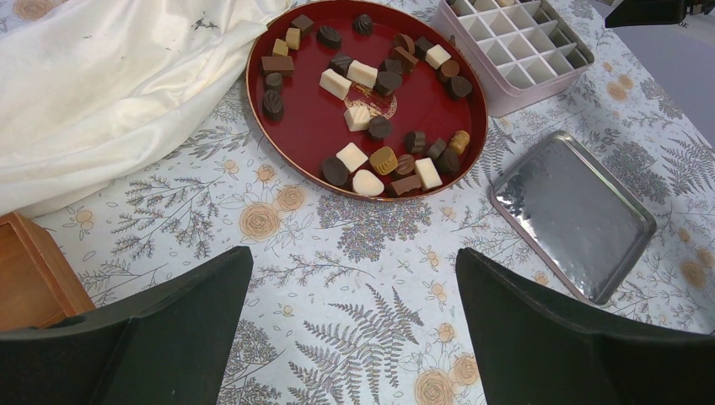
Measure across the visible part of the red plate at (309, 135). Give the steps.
Physical size ≈ 29.2 cm
Edge pixels: (268, 27), (464, 174)
Size in pixels = sqrt((464 - 268)^2 + (174 - 27)^2) = 245 px
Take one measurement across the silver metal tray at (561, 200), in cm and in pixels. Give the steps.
Physical size ≈ 18.9 cm
Edge pixels: (523, 158), (628, 271)
Size in pixels = sqrt((628 - 523)^2 + (271 - 158)^2) = 154 px
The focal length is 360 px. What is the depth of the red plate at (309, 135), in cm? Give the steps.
Distance from the camera = focal length * physical size / size in pixels = 360 * 29.2 / 245 = 42.9 cm
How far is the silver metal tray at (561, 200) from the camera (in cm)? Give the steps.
Distance from the camera = focal length * physical size / size in pixels = 360 * 18.9 / 154 = 44.2 cm
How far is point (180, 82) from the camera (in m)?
0.369
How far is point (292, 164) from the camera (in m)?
0.373
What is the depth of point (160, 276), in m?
0.326
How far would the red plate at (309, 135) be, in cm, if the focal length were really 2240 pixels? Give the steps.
Distance from the camera = focal length * physical size / size in pixels = 2240 * 29.2 / 245 = 267.0 cm
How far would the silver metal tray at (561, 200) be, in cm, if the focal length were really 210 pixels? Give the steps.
Distance from the camera = focal length * physical size / size in pixels = 210 * 18.9 / 154 = 25.8 cm
